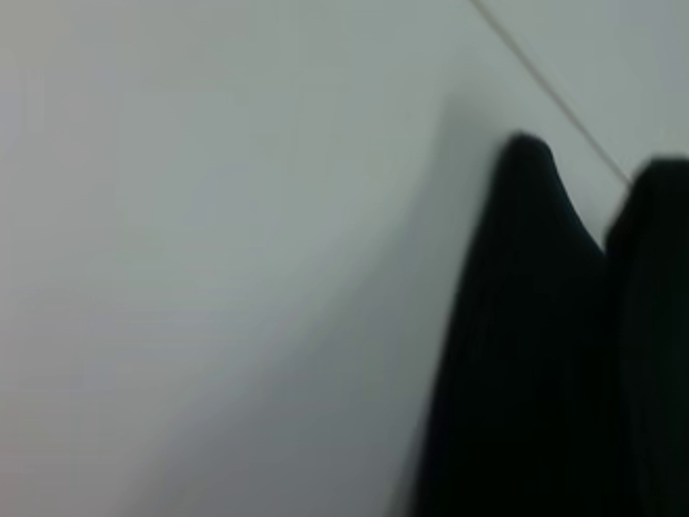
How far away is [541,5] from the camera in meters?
0.38

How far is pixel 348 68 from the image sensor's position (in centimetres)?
27.9

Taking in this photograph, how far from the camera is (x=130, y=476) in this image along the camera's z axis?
18.8 cm

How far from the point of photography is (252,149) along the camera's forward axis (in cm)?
24.1

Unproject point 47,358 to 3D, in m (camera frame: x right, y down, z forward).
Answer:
(-0.042, 0.014, 0.185)

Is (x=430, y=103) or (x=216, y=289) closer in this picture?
(x=216, y=289)

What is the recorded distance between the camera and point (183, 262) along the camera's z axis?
21.4cm

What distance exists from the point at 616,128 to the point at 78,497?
249mm

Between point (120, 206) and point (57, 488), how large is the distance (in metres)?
0.05

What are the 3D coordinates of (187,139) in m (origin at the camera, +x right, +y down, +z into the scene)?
(-0.028, -0.021, 0.227)

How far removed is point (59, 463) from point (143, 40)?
83 millimetres

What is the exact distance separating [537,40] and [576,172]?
42mm

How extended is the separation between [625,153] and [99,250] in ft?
0.73

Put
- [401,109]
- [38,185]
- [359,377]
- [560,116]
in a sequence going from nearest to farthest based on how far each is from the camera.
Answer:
[38,185]
[359,377]
[401,109]
[560,116]

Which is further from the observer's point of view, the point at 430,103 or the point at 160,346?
the point at 430,103

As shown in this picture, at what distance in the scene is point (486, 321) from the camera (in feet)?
0.91

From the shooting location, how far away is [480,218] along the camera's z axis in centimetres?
29.9

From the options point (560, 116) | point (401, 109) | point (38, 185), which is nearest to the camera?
point (38, 185)

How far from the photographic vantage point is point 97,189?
0.672 ft

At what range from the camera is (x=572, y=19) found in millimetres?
393

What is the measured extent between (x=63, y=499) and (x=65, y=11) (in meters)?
0.08

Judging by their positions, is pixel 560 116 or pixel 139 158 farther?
pixel 560 116

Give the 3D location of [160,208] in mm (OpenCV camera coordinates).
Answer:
(-31, -8, 215)
